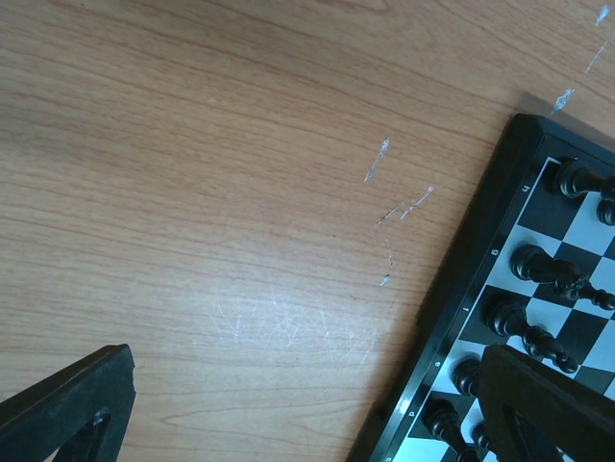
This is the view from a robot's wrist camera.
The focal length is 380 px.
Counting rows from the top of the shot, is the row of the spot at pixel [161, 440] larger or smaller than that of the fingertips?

larger

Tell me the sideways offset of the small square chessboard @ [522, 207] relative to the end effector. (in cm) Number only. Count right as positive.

+9.9

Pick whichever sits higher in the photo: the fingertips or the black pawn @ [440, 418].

the fingertips

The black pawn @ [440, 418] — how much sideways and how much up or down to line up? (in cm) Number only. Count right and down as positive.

(+7.0, +9.8)

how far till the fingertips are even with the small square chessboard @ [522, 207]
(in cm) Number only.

8.9

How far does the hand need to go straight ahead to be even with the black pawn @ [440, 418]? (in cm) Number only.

6.5

